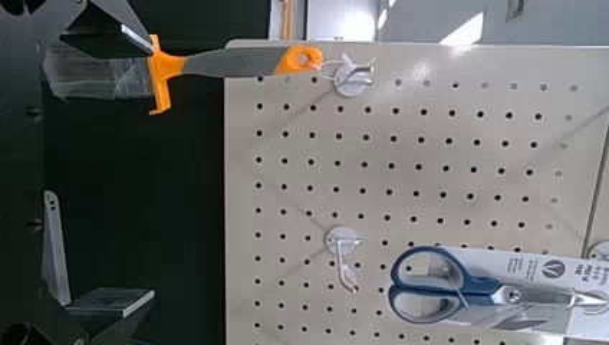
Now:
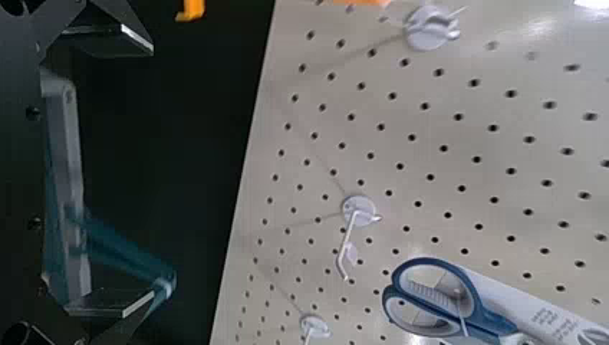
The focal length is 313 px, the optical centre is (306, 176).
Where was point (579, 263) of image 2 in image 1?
[520, 224]
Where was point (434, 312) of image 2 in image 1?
[435, 294]
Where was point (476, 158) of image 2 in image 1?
[418, 166]
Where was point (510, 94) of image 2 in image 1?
[423, 112]
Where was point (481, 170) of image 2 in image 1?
[426, 174]
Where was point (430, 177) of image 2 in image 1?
[389, 192]
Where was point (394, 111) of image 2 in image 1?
[344, 147]
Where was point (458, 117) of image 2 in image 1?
[394, 138]
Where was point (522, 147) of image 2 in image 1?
[446, 148]
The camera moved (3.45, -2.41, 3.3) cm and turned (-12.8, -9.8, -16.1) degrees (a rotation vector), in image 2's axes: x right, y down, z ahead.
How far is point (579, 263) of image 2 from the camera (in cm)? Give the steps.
Same point in image 1: (520, 224)
Lens distortion: small
Without the rotation = (520, 224) rotated by (12.8, 9.8, 16.1) degrees = (585, 228)
Shift in y = 228 - 263 = -35 px
Pixels from centre = 228 - 176 = 52 px
Depth = (focal length * move down - pixels from centre * move ahead) / shift = (313 * (-2.41) - 52 * 3.3) / (-35) = (-754.33 - 171.6) / (-35) = -925.93 / (-35) = 26.5 cm
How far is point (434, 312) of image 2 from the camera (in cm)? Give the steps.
Same point in image 1: (435, 294)
Lens distortion: small
Without the rotation = (435, 294) rotated by (12.8, 9.8, 16.1) degrees = (460, 264)
Shift in y = 264 - 312 = -48 px
Pixels from centre = 264 - 176 = 88 px
Depth = (focal length * move down - pixels from centre * move ahead) / shift = (313 * (-2.41) - 88 * 3.3) / (-48) = (-754.33 - 290.4) / (-48) = -1044.73 / (-48) = 21.8 cm
